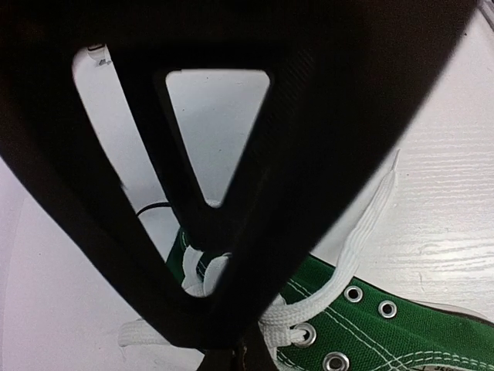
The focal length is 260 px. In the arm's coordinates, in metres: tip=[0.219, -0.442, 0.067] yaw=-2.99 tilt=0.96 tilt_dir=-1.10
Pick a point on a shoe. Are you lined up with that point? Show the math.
Shoe: pixel (329, 321)
Spot straight below the gripper: (285, 307)
Gap right in the image ≈ 0.034 m
Gap up in the image ≈ -0.005 m
Image right, in the arm's axes = (cos(yaw), sin(yaw)) = (cos(-2.99), sin(-2.99)) = (-0.989, -0.151)
Image up, in the arm's axes = (-sin(yaw), cos(yaw)) = (0.151, -0.989)
Move = gap right * image right + gap up * image up = 0.034 * (-0.989, -0.151) + (-0.005) * (0.151, -0.989) = (-0.034, 0.000) m
Goal = tip + move = (0.219, -0.442) + (-0.034, 0.000) = (0.185, -0.442) m
Distance to move = sqrt((-0.034)^2 + 0.000^2) = 0.034 m
Lined up (within 0.02 m)? 0.034 >= 0.02, so no
